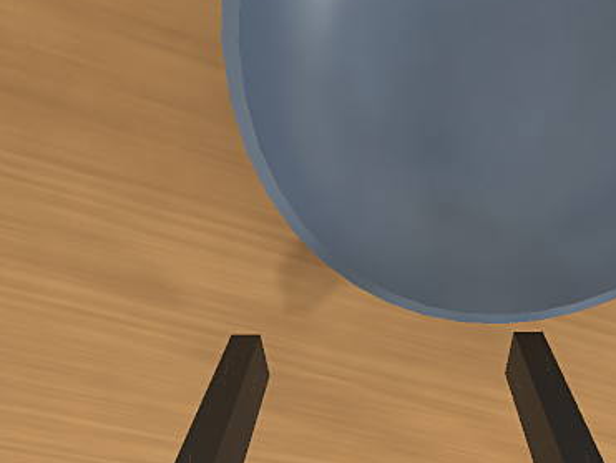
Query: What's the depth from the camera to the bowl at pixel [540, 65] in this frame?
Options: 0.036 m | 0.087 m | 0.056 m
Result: 0.087 m
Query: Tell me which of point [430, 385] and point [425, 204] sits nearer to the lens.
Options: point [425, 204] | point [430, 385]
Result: point [425, 204]
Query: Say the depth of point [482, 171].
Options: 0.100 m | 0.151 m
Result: 0.100 m
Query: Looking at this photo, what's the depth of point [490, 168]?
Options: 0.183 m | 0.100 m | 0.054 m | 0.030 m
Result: 0.100 m
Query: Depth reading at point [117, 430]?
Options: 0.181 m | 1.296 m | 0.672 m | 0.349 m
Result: 0.181 m
